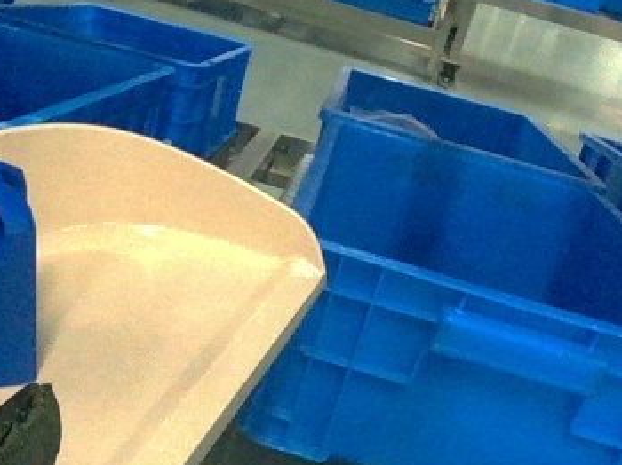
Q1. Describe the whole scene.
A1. Several blue plastic crates sit around a work area, with a large open one on the right that looks mostly empty. A smooth cream-colored curved tray or scoop-like piece fills the lower left, with part of a blue object and something black at the left edge. Metal framing and a pale floor are visible in the background.

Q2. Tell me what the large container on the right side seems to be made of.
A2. It seems to be made of molded plastic.

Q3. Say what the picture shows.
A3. The picture shows open blue plastic crates beside a cream-colored, curved tray-like piece, with metal framing behind them.

Q4. Fingertips to the crates at (491, 306), what's the distance?
A4. 36.4 cm

